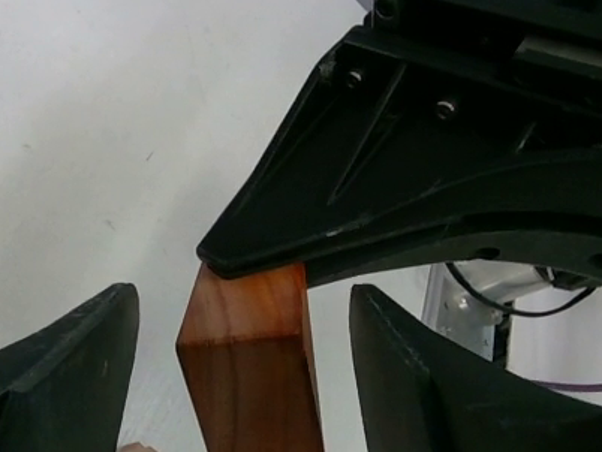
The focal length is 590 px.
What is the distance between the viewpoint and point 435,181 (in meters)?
0.158

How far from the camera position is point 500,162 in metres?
0.155

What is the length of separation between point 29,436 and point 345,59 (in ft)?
0.460

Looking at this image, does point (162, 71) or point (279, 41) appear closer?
point (162, 71)

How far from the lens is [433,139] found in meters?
0.172

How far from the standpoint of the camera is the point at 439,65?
169 millimetres

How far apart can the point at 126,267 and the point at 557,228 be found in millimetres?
250

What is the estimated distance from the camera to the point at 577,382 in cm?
68.2

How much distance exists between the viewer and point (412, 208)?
0.160 meters

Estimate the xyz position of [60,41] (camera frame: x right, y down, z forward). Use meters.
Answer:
(-0.159, -0.123, 0.378)

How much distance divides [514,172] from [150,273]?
0.253 m

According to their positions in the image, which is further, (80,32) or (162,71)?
(162,71)

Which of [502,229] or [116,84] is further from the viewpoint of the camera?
[116,84]

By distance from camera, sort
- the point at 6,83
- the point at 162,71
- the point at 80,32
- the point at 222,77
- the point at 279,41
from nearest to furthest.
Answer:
the point at 6,83 < the point at 80,32 < the point at 162,71 < the point at 222,77 < the point at 279,41

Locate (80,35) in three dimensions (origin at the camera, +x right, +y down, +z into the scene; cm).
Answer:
(-15.1, -13.1, 39.1)

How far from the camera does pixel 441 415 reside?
0.244 feet

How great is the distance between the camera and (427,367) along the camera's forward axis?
0.091 metres

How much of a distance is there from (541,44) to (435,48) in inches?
1.15

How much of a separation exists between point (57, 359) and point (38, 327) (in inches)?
8.93

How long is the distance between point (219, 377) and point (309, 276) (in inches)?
1.69

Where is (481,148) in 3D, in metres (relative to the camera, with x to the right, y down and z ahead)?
(0.051, -0.022, 0.167)

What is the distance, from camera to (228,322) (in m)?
0.140

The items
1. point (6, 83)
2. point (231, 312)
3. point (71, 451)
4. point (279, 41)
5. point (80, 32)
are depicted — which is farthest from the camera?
point (279, 41)
